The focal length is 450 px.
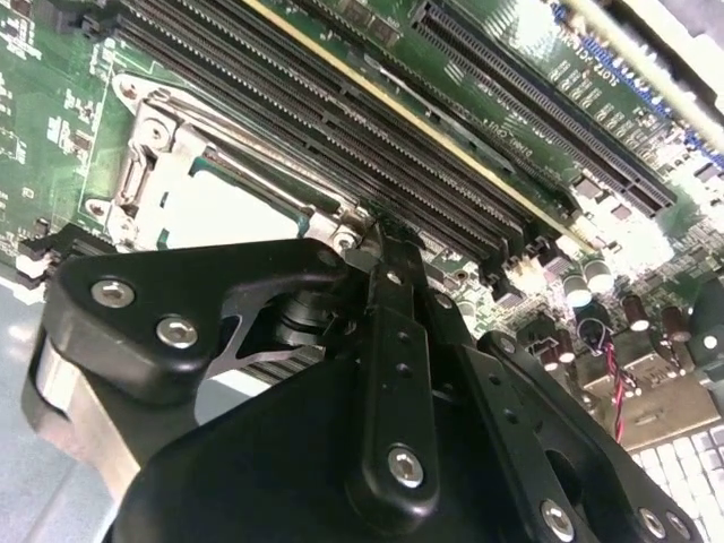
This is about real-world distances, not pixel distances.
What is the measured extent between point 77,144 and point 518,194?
14.5 centimetres

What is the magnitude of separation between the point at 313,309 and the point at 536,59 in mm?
85

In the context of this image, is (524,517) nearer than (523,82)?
Yes

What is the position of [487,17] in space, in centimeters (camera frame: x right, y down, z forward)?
(3.1, -6.2, 10.9)

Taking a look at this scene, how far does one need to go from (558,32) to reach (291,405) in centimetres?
10.7

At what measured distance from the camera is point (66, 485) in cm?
16.8

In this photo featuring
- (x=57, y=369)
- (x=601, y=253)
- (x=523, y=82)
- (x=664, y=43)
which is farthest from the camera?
(x=601, y=253)

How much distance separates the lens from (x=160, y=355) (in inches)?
2.55

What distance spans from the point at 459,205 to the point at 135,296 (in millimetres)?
102

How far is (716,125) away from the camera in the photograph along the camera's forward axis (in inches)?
2.06

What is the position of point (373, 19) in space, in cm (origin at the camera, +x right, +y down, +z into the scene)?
(0.4, -6.3, 11.3)

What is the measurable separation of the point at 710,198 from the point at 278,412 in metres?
0.141

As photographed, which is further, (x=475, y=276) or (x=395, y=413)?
(x=475, y=276)

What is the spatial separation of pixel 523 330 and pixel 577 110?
9.2cm

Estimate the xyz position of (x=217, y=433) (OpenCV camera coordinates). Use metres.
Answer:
(-0.020, 0.023, 0.062)

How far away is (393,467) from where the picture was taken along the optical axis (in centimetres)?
6.1

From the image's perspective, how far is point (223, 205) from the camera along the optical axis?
15.0 cm

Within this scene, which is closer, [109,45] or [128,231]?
[109,45]

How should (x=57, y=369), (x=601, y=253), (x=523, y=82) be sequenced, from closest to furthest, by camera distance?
(x=57, y=369) → (x=523, y=82) → (x=601, y=253)

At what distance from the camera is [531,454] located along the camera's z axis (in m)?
0.074

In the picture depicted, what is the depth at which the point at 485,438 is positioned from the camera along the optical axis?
7.6cm

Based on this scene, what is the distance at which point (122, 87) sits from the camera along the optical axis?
0.134 meters

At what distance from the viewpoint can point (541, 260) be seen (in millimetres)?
137
